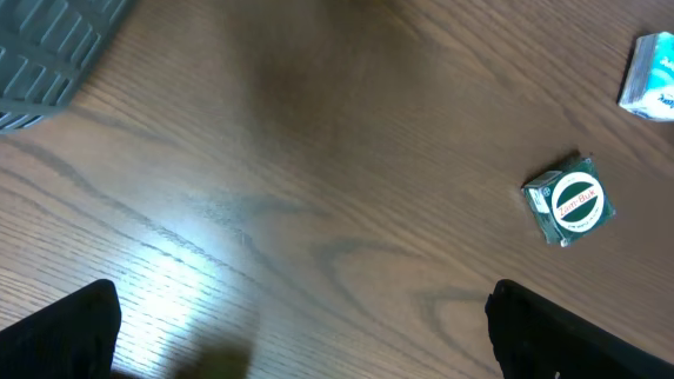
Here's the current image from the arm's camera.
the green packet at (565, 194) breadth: 0.067 m
